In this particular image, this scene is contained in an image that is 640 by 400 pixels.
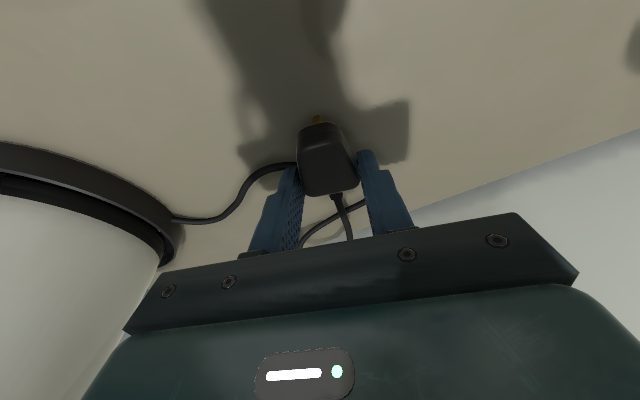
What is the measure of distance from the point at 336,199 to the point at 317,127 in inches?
2.18

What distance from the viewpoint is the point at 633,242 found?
156 millimetres

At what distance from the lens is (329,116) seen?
0.15 meters

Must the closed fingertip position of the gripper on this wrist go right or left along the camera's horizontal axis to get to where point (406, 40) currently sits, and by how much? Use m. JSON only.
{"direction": "right", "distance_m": 0.037}

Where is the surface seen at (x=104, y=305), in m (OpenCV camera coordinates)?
(-0.151, 0.074, 0.160)

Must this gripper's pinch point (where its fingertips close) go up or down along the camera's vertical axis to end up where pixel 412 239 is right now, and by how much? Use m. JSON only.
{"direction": "down", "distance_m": 0.029}

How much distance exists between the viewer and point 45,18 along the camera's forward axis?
10.0 cm

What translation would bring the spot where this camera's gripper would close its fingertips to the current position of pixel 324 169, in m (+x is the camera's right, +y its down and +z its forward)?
(-0.004, 0.001, -0.020)

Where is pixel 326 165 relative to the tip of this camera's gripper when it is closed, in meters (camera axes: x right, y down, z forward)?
(-0.002, -0.001, -0.023)

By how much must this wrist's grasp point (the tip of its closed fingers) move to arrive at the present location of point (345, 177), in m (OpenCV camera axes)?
(0.009, 0.005, -0.014)

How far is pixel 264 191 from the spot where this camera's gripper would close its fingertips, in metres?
0.07

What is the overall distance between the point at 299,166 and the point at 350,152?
3.2 centimetres

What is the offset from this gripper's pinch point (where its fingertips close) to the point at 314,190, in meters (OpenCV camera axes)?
(-0.010, 0.013, -0.006)

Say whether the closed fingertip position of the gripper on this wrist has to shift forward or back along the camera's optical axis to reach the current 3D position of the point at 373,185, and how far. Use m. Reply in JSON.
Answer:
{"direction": "back", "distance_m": 0.045}

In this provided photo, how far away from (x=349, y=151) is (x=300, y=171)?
0.03 metres

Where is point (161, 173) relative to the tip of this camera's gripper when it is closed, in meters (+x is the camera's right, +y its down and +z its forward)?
(-0.129, -0.002, 0.026)

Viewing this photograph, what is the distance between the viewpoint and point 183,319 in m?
0.06

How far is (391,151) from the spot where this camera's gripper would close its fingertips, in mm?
55

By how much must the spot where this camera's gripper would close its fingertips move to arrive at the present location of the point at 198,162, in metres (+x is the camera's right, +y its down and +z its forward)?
(-0.097, -0.009, 0.019)

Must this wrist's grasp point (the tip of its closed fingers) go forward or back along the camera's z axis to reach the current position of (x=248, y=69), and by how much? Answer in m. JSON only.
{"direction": "back", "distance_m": 0.031}
